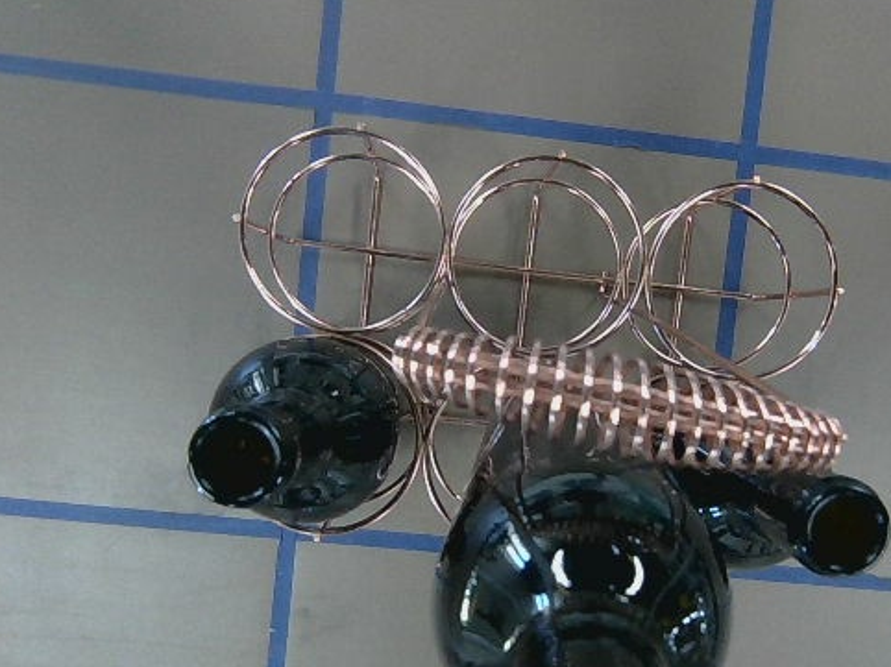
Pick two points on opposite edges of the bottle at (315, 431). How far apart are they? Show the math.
Real span ≈ 6.9 cm
Endpoints: (213, 399), (392, 456)
Span in the image = √((392 - 213)² + (456 - 399)²) = 188 px
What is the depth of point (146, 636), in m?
0.49
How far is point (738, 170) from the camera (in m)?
0.49
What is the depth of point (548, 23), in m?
0.47
